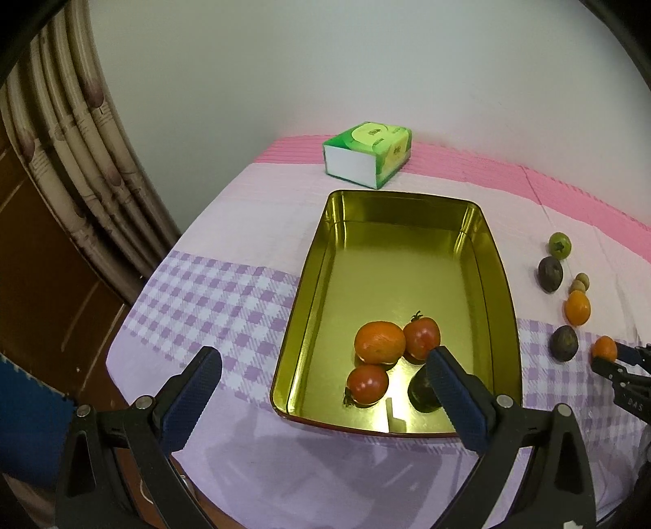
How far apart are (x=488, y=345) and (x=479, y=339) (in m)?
0.012

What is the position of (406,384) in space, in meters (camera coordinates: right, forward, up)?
(0.068, 0.184, -0.088)

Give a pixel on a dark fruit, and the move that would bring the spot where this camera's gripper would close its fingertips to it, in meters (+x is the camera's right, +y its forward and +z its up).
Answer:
(420, 390), offset (0.075, 0.037, -0.052)

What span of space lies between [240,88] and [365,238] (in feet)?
1.644

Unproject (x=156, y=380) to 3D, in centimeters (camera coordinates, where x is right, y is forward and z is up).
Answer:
(-17.7, 20.6, -11.0)

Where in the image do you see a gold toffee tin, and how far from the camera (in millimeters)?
[494, 260], 199 millimeters

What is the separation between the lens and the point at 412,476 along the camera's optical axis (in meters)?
0.136

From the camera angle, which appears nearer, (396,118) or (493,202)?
(493,202)

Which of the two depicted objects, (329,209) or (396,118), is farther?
(396,118)

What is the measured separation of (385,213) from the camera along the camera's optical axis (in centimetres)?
28.4

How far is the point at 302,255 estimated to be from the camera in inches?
11.19

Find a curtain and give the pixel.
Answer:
(81, 162)

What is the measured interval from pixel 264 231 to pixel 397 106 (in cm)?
37.3

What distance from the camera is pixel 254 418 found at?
18.0 cm

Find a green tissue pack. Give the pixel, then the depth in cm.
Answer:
[368, 155], 31.5 cm

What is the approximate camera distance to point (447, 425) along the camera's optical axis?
0.514 ft

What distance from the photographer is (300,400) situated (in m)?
0.185

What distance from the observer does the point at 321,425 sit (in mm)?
134

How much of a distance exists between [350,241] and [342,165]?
0.482 feet

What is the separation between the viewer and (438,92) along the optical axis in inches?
13.72

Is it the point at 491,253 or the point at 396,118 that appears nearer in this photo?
the point at 491,253
